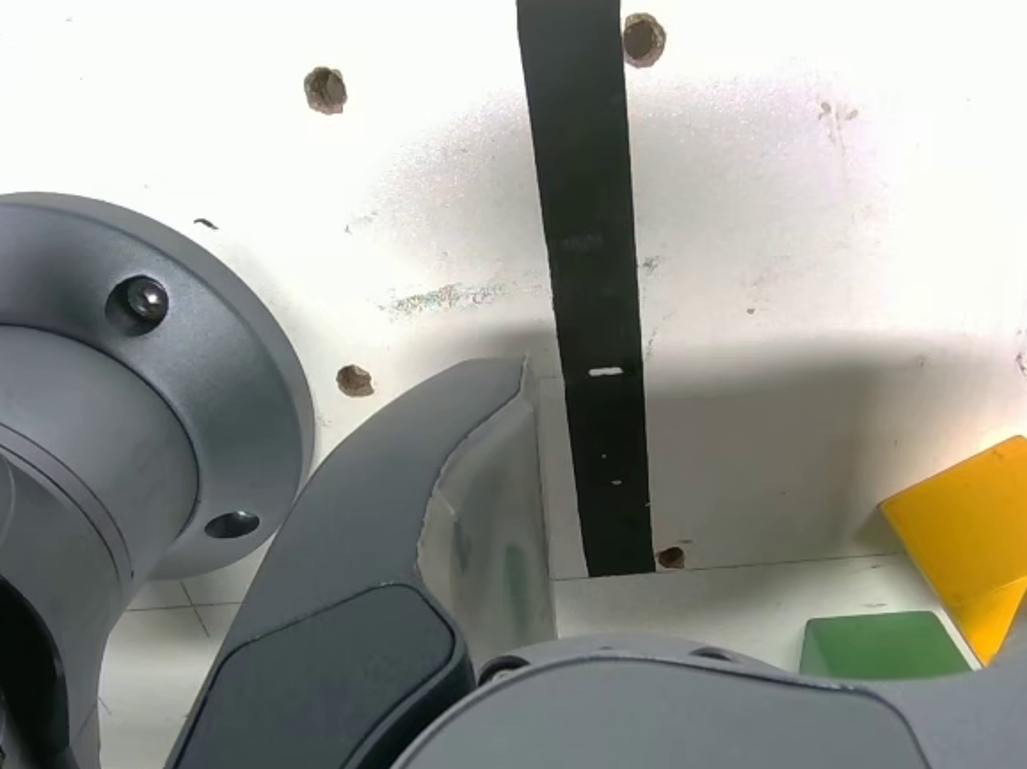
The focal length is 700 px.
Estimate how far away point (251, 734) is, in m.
0.063
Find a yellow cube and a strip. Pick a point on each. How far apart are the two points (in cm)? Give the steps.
Yellow cube: pixel (981, 523), depth ≈ 17.2 cm
Strip: pixel (594, 269), depth ≈ 15.8 cm
Difference in the image plane ≈ 11.5 cm
Depth difference = 17.2 − 15.8 = 1.4 cm
Distance = √(difference in the image plane² + depth difference²) = √(11.5² + 1.4²) = 11.6 cm
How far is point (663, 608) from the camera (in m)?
0.214
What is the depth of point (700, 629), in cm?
21.9
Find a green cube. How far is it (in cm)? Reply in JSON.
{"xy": [883, 645], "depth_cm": 20.4}
